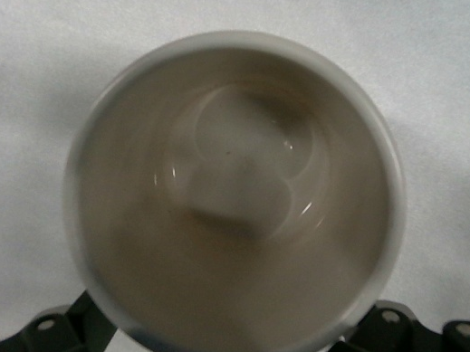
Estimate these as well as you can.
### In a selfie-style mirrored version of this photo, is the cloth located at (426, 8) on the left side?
yes

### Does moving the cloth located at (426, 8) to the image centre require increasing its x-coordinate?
no

